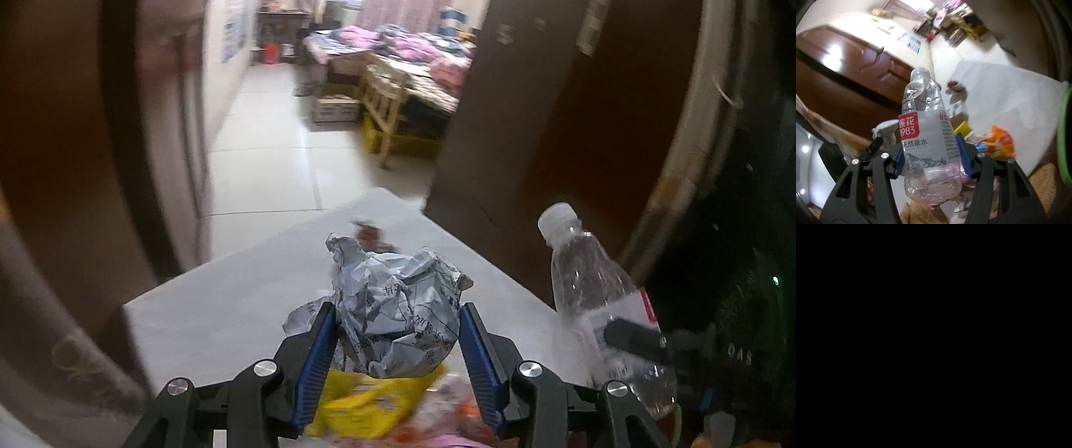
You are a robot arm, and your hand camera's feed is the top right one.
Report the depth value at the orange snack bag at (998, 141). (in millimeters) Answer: roughly 198mm
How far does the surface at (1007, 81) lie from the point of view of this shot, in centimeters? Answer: roughly 26.9cm
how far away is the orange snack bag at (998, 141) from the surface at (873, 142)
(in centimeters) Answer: roughly 26.6cm
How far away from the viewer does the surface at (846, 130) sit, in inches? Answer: roughly 14.9in
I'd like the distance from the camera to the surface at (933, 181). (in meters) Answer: roughly 0.075m
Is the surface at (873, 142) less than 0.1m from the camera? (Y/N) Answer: N
